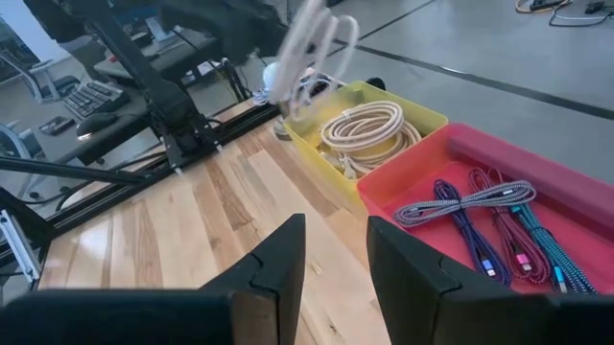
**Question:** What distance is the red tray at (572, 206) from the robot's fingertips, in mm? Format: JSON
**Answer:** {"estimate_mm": 376}

